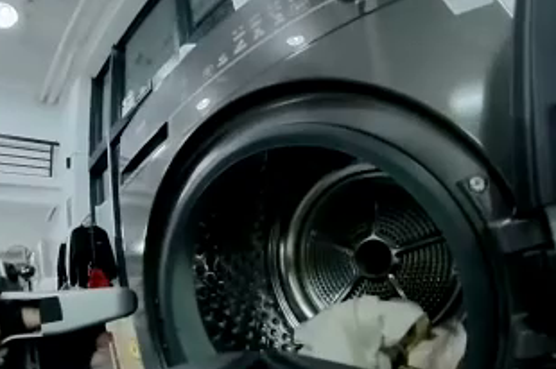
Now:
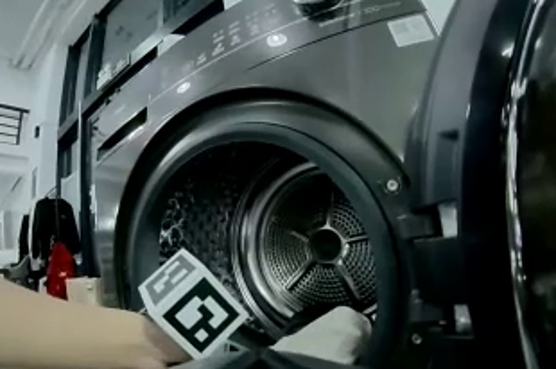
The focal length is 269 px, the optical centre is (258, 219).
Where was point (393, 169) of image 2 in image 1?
[474, 161]
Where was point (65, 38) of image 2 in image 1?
[87, 71]
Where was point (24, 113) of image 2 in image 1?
[54, 146]
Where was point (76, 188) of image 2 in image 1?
[110, 215]
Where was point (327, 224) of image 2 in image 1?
[373, 234]
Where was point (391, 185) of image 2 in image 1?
[477, 183]
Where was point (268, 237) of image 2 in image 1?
[308, 253]
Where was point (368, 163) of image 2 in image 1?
[440, 157]
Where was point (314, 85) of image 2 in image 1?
[359, 69]
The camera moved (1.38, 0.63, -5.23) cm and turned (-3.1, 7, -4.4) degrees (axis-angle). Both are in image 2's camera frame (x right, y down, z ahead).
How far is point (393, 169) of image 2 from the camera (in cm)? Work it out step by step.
Same point in image 1: (474, 161)
Lens distortion: too large to triangulate
Depth ≈ 23.2 cm
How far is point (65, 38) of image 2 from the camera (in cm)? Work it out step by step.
Same point in image 1: (87, 71)
Lens distortion: too large to triangulate
Depth ≈ 373.7 cm
